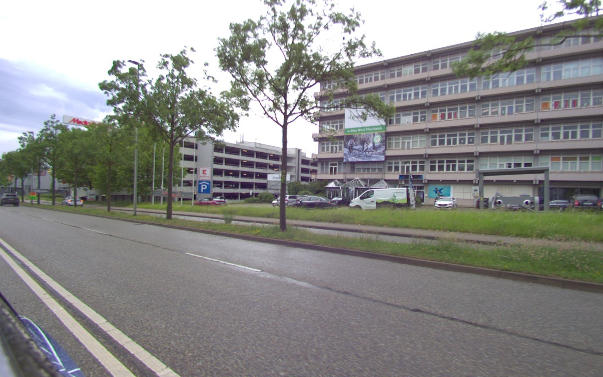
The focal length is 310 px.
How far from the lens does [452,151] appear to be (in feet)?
167

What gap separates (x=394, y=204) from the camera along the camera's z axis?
74.4 ft

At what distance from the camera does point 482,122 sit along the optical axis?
159 ft

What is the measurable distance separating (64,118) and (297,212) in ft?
208

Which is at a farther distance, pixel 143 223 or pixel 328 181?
pixel 328 181

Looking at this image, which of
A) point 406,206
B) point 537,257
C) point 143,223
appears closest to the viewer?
point 537,257

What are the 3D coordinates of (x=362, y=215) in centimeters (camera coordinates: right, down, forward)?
(429, 178, 2044)

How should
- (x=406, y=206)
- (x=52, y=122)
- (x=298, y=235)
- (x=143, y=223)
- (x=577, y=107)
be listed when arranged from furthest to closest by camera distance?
1. (x=577, y=107)
2. (x=52, y=122)
3. (x=406, y=206)
4. (x=143, y=223)
5. (x=298, y=235)

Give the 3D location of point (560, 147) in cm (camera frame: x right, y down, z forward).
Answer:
(3624, -533, 4301)

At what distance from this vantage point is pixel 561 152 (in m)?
43.7

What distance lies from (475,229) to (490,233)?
70 cm

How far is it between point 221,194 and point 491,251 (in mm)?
74233

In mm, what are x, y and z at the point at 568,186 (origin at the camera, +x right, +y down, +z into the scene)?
(37610, -158, 43345)

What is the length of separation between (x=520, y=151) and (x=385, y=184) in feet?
65.1

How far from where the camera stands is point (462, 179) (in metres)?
49.9

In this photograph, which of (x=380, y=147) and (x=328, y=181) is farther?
(x=328, y=181)

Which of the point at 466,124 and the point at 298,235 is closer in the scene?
the point at 298,235

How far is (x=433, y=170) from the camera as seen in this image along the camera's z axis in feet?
206

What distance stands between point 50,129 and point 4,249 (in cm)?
3490

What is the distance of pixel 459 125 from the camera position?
50.3m

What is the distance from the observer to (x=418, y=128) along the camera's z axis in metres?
54.0

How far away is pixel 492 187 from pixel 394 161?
1592 centimetres

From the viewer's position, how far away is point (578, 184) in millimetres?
42526
